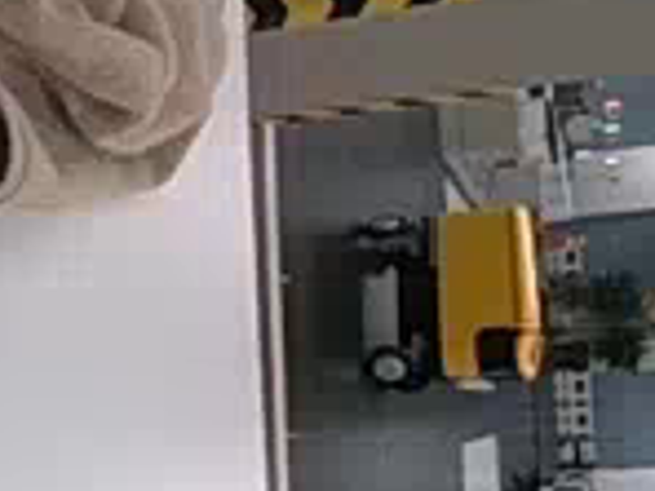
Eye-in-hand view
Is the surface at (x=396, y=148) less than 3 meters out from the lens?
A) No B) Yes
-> A) No
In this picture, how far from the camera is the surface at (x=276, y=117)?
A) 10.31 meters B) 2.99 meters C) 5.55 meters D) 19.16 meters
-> B) 2.99 meters
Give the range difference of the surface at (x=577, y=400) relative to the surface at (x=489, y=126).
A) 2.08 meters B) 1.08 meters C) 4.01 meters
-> A) 2.08 meters
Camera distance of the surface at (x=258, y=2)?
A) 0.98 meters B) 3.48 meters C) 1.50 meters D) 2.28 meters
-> D) 2.28 meters
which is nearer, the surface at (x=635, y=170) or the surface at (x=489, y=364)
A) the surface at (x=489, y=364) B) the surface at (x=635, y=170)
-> A) the surface at (x=489, y=364)
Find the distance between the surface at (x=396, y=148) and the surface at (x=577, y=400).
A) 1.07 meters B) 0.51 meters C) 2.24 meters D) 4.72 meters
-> D) 4.72 meters
